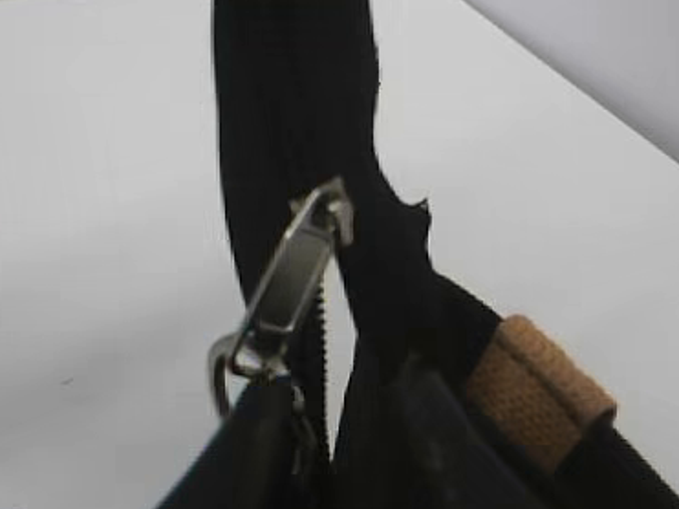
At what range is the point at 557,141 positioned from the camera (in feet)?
1.583

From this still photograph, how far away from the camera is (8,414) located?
0.372m

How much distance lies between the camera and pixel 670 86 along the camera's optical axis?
19.43 inches

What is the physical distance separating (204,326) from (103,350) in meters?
0.044

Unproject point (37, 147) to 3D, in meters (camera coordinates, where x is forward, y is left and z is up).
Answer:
(0.461, 0.153, 0.054)

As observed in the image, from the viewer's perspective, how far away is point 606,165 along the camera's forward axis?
47.2cm

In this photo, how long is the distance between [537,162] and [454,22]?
0.381 ft

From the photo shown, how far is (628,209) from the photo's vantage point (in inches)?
17.89

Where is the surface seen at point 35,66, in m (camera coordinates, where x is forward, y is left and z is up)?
(0.495, 0.165, 0.102)

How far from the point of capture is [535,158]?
0.475m

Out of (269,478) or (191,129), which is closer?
(269,478)

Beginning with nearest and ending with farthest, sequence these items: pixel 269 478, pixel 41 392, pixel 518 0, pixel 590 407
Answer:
pixel 269 478 → pixel 590 407 → pixel 41 392 → pixel 518 0

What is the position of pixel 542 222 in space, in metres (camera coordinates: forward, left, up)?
(0.449, -0.102, 0.016)

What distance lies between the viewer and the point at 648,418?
37.8cm

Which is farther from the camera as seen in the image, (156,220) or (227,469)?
(156,220)

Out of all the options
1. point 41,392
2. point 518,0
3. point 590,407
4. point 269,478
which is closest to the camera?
point 269,478

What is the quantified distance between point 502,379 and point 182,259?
27.3cm

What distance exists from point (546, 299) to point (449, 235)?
5.7 cm

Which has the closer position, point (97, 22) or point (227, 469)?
point (227, 469)

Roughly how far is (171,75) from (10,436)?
21.9 cm

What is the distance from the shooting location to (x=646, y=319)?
0.415 metres

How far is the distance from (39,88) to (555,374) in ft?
1.298

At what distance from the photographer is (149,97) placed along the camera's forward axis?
485mm
